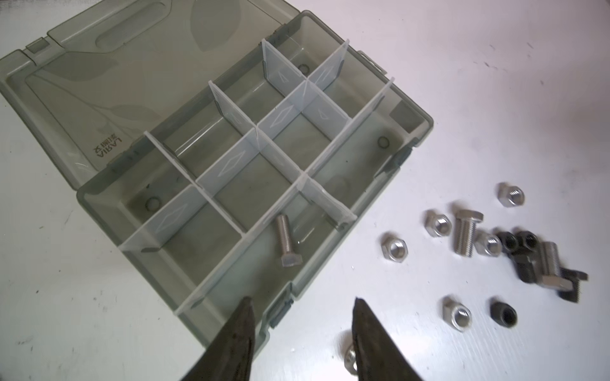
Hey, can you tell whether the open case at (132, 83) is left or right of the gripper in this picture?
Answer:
left
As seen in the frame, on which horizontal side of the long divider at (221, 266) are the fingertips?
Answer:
right
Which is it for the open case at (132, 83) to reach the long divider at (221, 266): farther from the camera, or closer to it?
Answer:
closer
